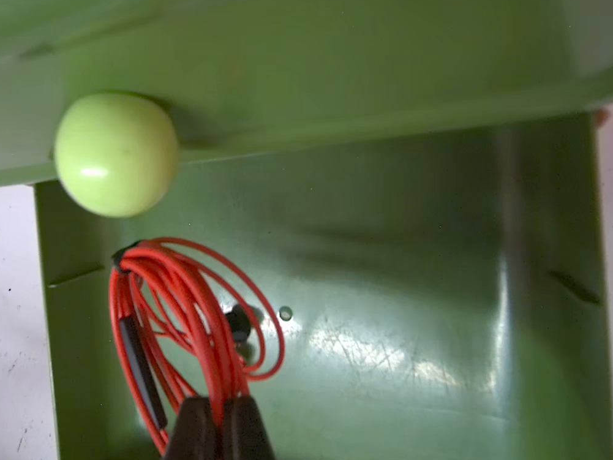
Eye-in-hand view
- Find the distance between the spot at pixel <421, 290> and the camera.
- ~179 millimeters.
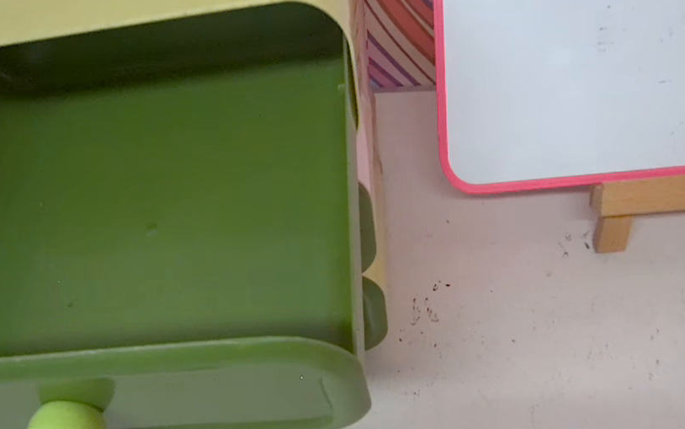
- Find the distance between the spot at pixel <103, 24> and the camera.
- ~238 millimeters.
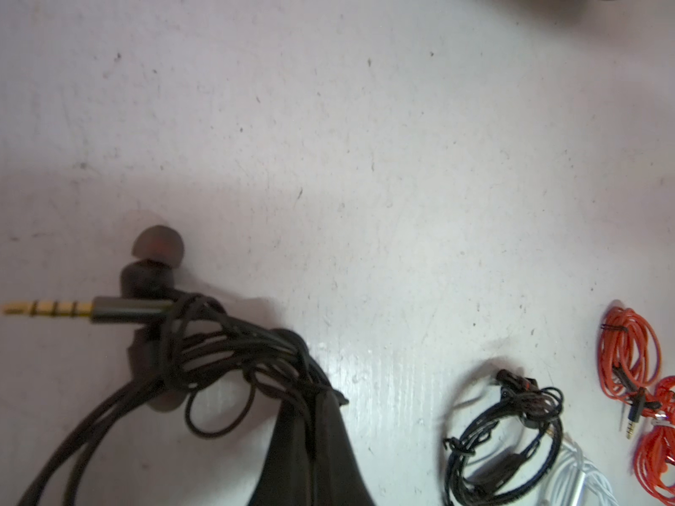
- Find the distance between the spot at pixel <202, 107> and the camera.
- ~83 millimeters.
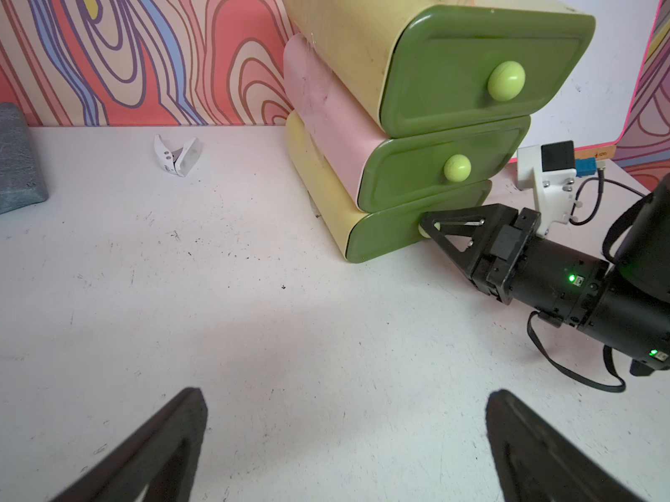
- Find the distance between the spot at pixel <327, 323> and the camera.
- ~279 millimeters.
